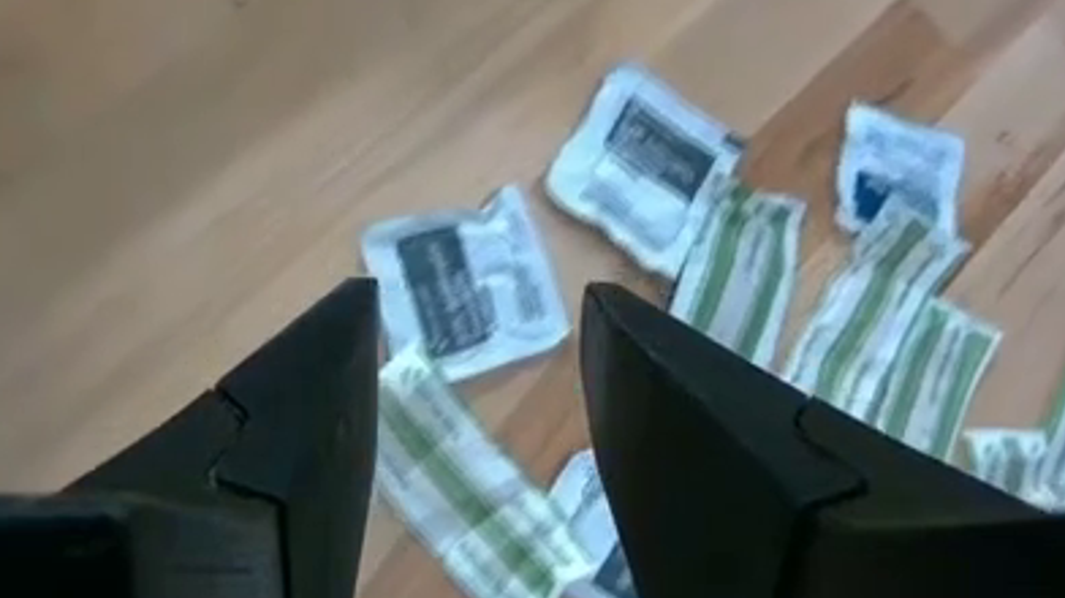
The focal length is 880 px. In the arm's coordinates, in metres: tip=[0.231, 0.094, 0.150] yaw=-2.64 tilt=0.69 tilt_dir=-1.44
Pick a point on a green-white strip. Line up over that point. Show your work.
Green-white strip: pixel (740, 270)
Where the gripper would land: (293, 394)
Gap right in the image ≈ 0.143 m
Gap up in the image ≈ 0.042 m
Image right, in the arm's axes = (cos(yaw), sin(yaw)) = (cos(-2.64), sin(-2.64)) = (-0.877, -0.481)
Image up, in the arm's axes = (-sin(yaw), cos(yaw)) = (0.481, -0.877)
Move = gap right × image right + gap up × image up = 0.143 × (-0.877, -0.481) + 0.042 × (0.481, -0.877) = (-0.105, -0.106) m
Goal = tip + move = (0.231, 0.094) + (-0.105, -0.106) = (0.126, -0.012) m
Distance to move = √((-0.105)² + (-0.106)²) = 0.149 m
Lined up already (within 0.02 m)? 0.149 ≥ 0.02, so no
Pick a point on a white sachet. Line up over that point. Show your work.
White sachet: pixel (457, 262)
Where the gripper would land: (293, 394)
Gap right in the image ≈ 0.047 m
Gap up in the image ≈ 0.039 m
Image right, in the arm's axes = (cos(yaw), sin(yaw)) = (cos(-2.64), sin(-2.64)) = (-0.877, -0.481)
Image up, in the arm's axes = (-sin(yaw), cos(yaw)) = (0.481, -0.877)
Move = gap right × image right + gap up × image up = 0.047 × (-0.877, -0.481) + 0.039 × (0.481, -0.877) = (-0.022, -0.057) m
Goal = tip + move = (0.231, 0.094) + (-0.022, -0.057) = (0.209, 0.037) m
Distance to move = √((-0.022)² + (-0.057)²) = 0.061 m
Lined up already (within 0.02 m)? 0.061 ≥ 0.02, so no
